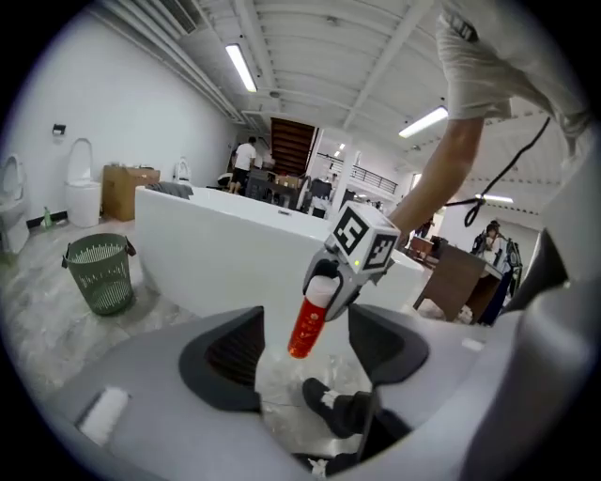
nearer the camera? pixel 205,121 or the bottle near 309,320 The bottle near 309,320.
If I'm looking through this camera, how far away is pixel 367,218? 16.6 centimeters.
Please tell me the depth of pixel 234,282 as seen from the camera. 49.8 centimeters.
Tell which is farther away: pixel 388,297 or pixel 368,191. Pixel 368,191.
